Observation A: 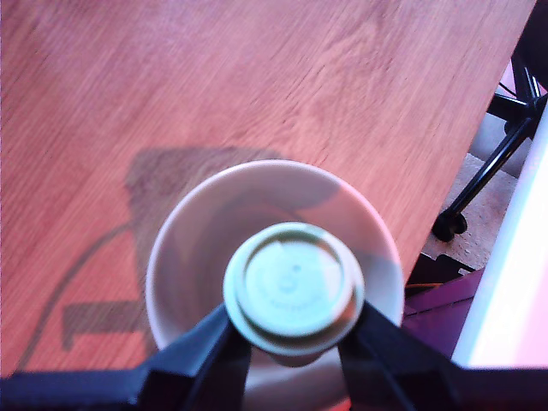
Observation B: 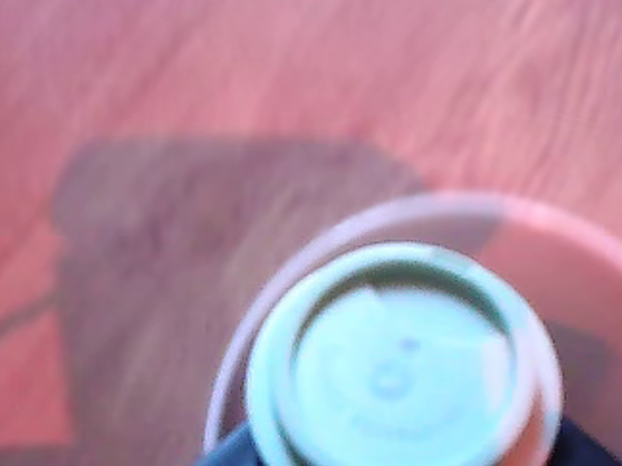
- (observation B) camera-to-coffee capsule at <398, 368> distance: 98 mm
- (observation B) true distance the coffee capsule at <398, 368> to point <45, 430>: 135 mm
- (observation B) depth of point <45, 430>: 209 mm
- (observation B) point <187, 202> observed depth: 225 mm
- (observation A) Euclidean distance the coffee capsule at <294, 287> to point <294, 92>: 160 mm
